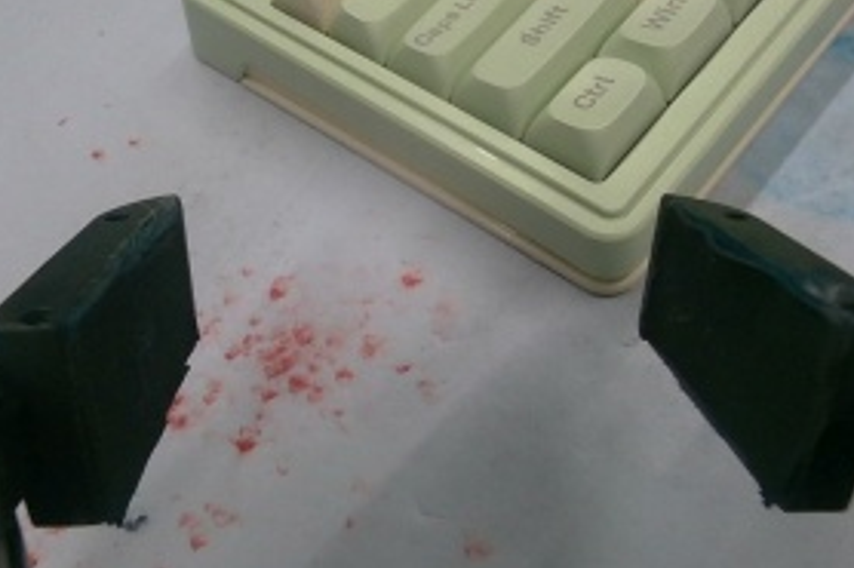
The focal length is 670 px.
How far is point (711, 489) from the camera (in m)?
0.12
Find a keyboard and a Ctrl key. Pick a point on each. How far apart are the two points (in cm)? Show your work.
Keyboard: at (554, 59), depth: about 13.1 cm
Ctrl key: at (606, 105), depth: about 12.3 cm
Offset across the image: about 1.4 cm
Depth offset = 13.1 - 12.3 = 0.8 cm
Total distance = sqrt(offset across the image^2 + depth offset^2) = sqrt(1.4^2 + 0.8^2) = 1.6 cm
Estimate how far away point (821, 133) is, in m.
0.14
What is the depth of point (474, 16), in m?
0.14
